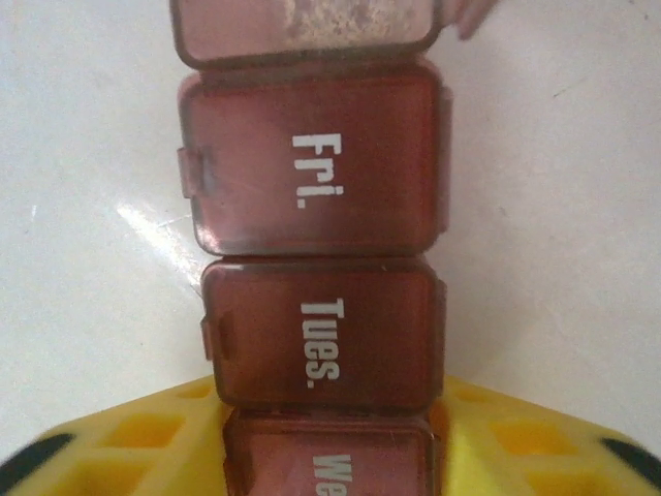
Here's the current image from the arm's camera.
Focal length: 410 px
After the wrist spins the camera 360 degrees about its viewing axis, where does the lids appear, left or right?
left

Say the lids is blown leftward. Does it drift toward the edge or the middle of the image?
the edge

